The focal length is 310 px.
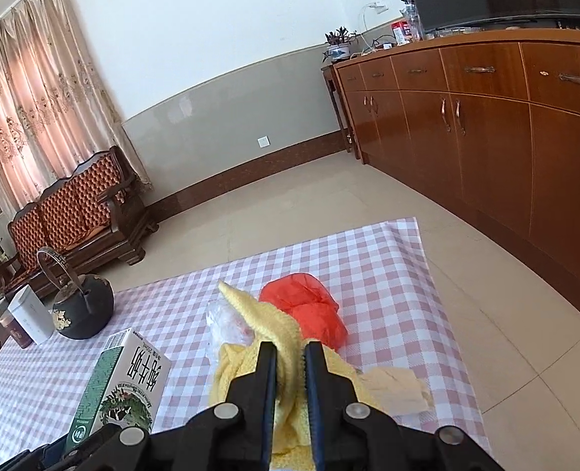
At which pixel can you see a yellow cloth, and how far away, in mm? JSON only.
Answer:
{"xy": [269, 327], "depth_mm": 123}

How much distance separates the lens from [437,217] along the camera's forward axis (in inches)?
49.97

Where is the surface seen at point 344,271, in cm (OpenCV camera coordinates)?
(7.2, 4.7, 40.2)

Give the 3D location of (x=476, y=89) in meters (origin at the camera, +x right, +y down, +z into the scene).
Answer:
(0.591, -0.488, 0.777)

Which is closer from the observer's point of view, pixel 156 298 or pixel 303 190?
pixel 156 298

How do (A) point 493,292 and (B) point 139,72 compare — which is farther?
(B) point 139,72

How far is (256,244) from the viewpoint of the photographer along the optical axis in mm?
1614

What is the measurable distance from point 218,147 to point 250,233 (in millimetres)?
1101

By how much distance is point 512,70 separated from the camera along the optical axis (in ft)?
1.927

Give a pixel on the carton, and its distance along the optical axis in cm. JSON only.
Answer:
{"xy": [119, 389], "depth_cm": 17.6}

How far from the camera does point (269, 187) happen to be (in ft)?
7.897

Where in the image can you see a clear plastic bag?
(227, 324)

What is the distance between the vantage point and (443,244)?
3.603 feet

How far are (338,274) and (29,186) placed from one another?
325.1cm

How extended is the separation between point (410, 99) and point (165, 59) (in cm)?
198.3

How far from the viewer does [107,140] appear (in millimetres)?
2246

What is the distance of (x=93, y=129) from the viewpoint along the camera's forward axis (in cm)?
219.2

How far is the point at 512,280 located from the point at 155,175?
2638mm

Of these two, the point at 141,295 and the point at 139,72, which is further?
the point at 139,72

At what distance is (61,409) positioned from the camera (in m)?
0.323
